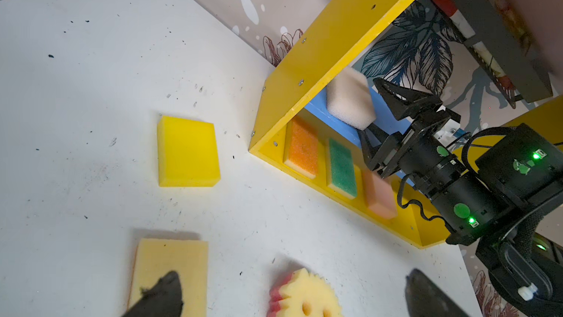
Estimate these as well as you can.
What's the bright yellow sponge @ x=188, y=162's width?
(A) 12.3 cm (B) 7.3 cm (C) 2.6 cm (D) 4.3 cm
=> B
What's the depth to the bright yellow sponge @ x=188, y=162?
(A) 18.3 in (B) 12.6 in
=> B
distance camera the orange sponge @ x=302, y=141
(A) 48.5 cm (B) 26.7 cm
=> A
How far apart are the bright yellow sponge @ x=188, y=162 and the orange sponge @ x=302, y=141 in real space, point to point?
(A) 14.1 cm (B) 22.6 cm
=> B
